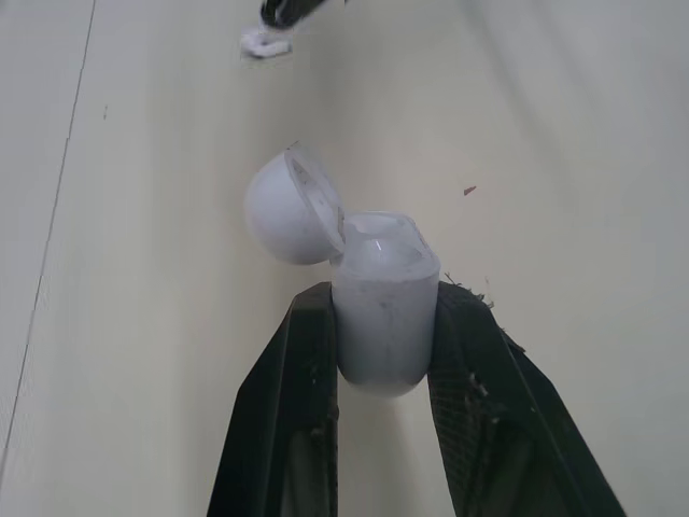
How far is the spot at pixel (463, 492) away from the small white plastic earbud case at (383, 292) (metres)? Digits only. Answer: 0.036
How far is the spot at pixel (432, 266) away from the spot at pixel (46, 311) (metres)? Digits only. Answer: 0.226
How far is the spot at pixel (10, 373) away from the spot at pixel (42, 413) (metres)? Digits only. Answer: 0.031
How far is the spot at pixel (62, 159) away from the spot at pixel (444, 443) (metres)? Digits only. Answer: 0.295
